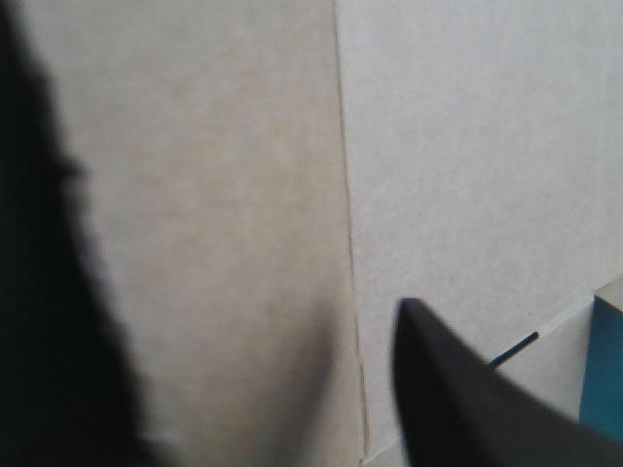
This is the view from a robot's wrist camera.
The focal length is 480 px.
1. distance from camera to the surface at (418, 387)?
Somewhere near 78 millimeters.
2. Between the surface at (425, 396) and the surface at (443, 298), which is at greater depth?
That would be the surface at (443, 298).
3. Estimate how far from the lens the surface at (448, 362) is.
Maybe 86 millimeters.
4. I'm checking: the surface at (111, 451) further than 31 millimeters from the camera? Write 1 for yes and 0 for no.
1
